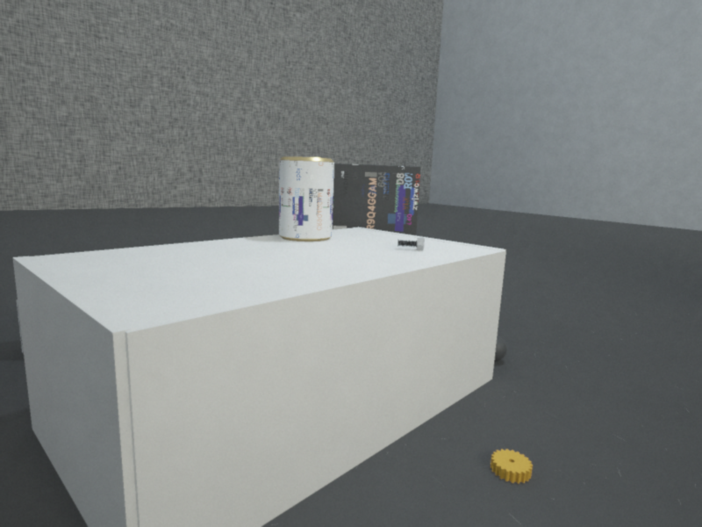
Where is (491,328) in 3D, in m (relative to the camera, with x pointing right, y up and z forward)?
(0.188, -0.086, 0.596)

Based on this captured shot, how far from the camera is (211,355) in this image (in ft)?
0.963

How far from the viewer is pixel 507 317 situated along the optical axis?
904 millimetres

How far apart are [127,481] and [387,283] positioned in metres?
0.250

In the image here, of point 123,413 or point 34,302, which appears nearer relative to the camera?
point 123,413

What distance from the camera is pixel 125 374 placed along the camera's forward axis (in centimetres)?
25.8

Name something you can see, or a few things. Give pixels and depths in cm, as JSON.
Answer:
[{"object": "gear", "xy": [511, 465], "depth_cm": 42.1}, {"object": "can", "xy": [305, 198], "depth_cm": 58.3}]

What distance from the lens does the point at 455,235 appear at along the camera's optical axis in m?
2.118

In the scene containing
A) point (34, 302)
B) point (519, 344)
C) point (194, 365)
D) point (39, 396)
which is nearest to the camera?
point (194, 365)

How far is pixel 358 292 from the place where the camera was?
38.9cm

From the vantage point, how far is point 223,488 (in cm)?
31.9

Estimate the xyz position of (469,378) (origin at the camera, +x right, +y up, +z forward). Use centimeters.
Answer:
(15.2, -14.7, 57.4)

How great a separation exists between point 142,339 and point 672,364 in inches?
30.29

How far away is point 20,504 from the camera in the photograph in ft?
1.194

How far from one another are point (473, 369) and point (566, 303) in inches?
22.06

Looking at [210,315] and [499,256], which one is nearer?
[210,315]

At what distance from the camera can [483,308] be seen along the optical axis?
1.869 feet

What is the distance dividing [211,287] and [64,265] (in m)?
0.161
